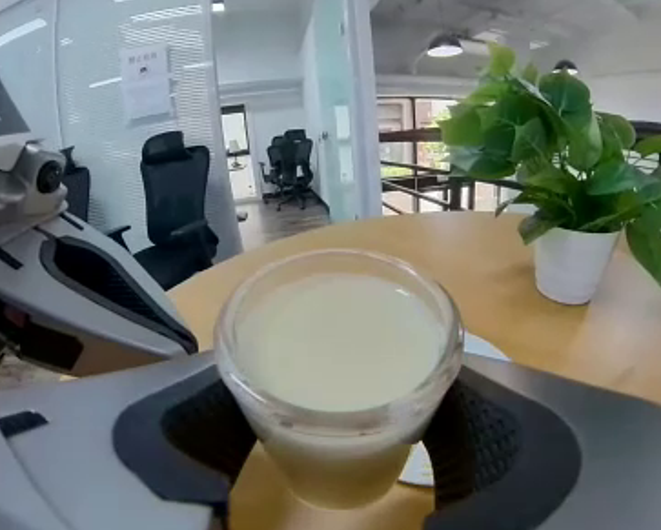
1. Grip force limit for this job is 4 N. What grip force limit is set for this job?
The grip force limit is 4 N.
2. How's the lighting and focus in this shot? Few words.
Bright indoor light, slightly soft focus.
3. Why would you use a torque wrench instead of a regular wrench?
It lets you tighten a fastener to a specific torque so you don't over- or under-tighten it.
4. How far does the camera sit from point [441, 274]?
Approx. 0.381 metres.
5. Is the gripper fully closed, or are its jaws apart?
The jaws are apart, partly open around an object.
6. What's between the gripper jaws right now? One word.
Cup
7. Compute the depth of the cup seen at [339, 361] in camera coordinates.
Approx. 0.064 metres.
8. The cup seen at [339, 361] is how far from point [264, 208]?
Approx. 4.324 metres.
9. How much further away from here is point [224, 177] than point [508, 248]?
Approx. 1.245 metres.
